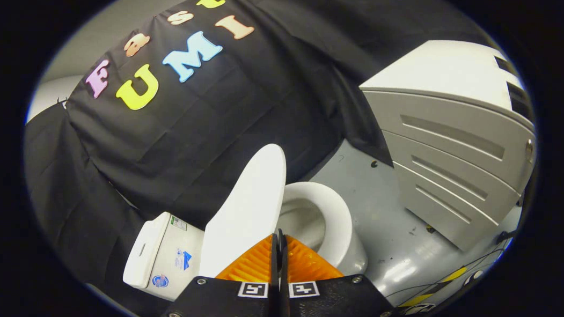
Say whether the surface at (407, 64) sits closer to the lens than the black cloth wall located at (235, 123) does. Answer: Yes.
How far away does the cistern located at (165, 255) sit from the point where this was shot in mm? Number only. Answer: 316
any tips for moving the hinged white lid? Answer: hold it by the edge and swing it slowly on its hinge so it doesn't slam.
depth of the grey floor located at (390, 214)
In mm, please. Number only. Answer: 597
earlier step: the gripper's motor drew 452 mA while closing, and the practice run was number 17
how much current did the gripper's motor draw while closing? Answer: 452 mA
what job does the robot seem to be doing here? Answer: something with the toilet, maybe moving its lid or seat
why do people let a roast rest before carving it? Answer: resting helps the meat hold on to its juices so less runs out when you cut it.
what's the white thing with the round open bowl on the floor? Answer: a toilet
